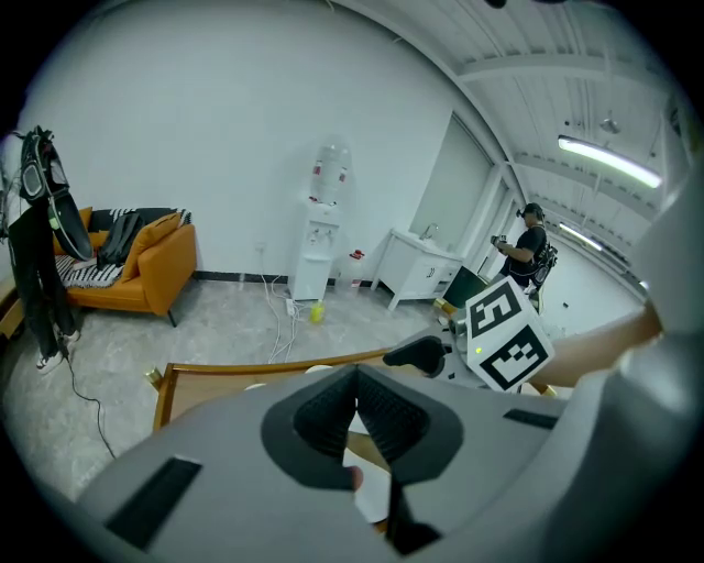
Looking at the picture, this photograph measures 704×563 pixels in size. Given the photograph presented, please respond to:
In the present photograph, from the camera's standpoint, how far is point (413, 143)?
1328mm

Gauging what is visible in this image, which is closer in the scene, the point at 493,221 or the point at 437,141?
the point at 437,141

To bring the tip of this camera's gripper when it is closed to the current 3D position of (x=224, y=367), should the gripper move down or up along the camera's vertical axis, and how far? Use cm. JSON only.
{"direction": "down", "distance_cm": 8.8}

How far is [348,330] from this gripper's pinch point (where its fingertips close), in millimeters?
1317

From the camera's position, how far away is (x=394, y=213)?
1.712m

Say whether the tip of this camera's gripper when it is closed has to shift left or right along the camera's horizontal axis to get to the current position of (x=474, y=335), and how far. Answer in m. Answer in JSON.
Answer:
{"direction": "right", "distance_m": 0.106}

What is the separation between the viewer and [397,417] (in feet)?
0.213

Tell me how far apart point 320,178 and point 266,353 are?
1271 millimetres

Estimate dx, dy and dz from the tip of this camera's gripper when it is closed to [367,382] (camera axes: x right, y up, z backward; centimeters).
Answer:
(0.3, -0.5, 2.0)

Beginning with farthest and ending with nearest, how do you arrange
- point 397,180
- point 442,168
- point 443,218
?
point 443,218, point 442,168, point 397,180

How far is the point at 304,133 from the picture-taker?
1.003 meters

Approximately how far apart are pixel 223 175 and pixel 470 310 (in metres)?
1.606

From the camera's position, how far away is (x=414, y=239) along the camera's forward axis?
5.238ft

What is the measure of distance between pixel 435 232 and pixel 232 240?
2.348m

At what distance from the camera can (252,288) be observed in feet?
4.711

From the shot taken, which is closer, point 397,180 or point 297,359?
point 297,359

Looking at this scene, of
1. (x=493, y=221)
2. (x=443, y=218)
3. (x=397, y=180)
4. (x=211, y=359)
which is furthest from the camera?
(x=493, y=221)

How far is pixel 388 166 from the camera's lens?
1391mm

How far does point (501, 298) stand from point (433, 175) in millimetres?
2271

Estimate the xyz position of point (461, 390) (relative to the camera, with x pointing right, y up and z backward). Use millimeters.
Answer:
(53, -51, -62)

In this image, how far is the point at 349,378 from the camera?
0.307ft

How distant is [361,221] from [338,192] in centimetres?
44.6

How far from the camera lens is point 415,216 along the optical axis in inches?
75.53

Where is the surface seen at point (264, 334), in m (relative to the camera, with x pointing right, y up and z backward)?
(-0.605, -0.359, -1.068)

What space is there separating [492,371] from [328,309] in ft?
4.856

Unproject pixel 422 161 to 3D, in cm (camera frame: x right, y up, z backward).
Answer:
(79.7, 135.1, -147.8)

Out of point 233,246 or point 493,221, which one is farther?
point 493,221
